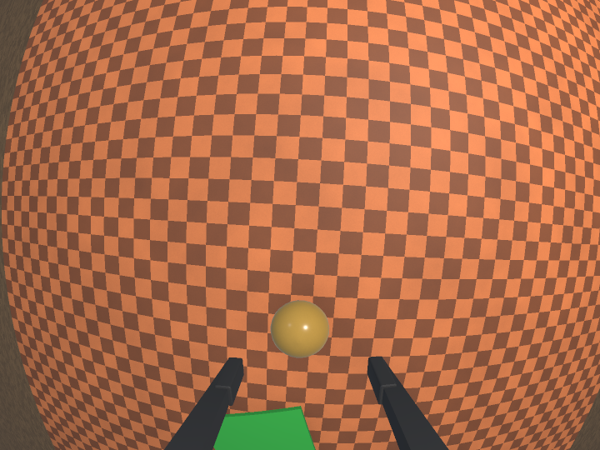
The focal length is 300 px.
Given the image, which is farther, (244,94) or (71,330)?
(71,330)

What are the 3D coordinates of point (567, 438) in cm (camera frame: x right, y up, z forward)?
(36.2, -28.9, 21.6)

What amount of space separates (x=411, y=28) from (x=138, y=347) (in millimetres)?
355

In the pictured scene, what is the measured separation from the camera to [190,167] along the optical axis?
0.21 meters

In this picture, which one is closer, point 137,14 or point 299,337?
point 299,337

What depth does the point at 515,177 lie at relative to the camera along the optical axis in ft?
0.66

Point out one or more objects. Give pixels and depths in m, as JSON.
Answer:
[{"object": "ball", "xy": [299, 328], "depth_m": 0.178}]

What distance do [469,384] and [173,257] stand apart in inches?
10.85

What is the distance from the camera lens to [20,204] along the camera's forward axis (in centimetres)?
22.3

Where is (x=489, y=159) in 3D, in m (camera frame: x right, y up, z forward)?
(0.149, 0.051, 0.202)

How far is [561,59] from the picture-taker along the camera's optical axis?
0.19 m

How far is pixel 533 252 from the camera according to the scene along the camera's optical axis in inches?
8.06

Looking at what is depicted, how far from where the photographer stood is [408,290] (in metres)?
0.21

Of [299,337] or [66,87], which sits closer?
[299,337]

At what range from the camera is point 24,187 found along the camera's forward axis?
22.1cm

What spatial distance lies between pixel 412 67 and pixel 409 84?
15 millimetres

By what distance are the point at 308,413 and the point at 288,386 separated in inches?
1.34

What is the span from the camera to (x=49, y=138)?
0.710ft
